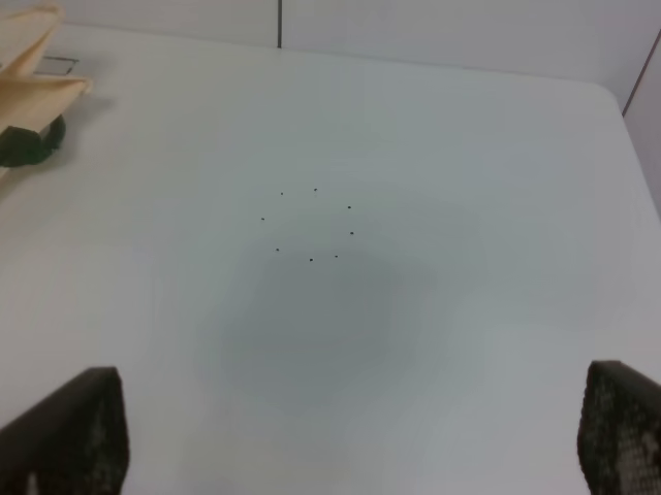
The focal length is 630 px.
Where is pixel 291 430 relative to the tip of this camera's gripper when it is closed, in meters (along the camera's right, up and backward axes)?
(-0.029, -0.088, -0.288)

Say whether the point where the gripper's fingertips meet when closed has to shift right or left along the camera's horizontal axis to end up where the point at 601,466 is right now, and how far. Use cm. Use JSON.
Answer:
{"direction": "right", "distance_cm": 4.5}

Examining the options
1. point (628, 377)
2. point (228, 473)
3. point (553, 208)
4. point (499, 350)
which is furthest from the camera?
point (553, 208)

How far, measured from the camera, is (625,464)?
0.105 metres

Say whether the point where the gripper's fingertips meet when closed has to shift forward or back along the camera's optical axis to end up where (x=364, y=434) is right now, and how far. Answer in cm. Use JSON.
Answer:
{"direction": "forward", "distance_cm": 28.9}

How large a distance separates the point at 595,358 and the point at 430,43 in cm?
42.9

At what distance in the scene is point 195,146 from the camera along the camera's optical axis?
60.6 cm

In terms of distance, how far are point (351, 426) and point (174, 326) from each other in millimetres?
148

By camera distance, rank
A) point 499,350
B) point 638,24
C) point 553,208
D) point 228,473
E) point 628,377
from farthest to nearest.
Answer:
point 638,24
point 553,208
point 499,350
point 228,473
point 628,377

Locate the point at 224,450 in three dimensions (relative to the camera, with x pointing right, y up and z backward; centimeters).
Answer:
(-6.8, -12.6, -39.6)

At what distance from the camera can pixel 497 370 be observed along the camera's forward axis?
1.477 feet

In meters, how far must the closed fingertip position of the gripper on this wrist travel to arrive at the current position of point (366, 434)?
0.304

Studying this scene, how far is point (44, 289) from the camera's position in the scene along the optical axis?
0.475 metres

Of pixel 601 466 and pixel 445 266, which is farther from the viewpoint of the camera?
pixel 445 266

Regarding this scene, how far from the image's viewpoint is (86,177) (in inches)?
22.21

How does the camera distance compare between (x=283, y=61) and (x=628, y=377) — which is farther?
(x=283, y=61)

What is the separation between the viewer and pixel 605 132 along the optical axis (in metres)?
0.666

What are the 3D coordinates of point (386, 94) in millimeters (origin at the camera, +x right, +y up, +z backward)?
(59, 170, -693)

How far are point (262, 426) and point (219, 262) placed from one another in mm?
149

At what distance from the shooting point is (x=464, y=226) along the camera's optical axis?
1.811 feet

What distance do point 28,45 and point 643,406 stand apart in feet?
2.130

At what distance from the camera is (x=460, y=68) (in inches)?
29.36

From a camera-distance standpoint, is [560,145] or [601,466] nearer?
[601,466]

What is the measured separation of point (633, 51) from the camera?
722 millimetres

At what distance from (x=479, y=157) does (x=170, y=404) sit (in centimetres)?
37.9

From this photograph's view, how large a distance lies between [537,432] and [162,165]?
1.278 feet

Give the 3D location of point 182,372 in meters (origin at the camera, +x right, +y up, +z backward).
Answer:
(-0.103, -0.085, -0.433)
